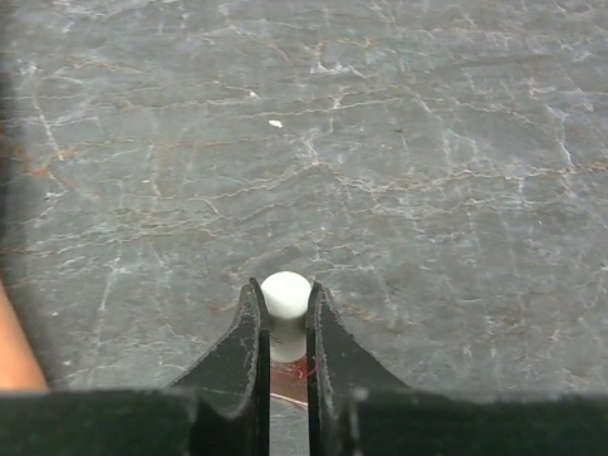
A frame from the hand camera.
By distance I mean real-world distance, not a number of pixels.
From the spot at (186, 255) to the spot at (583, 33) it is 30 cm.
The spot at (598, 62) lies at a distance from the spot at (143, 126) of about 29 cm.
From where the picture was taken, the spot at (210, 233) is about 25 cm away.
Between the spot at (491, 176) and the spot at (583, 33), the one more in the foreground is the spot at (491, 176).
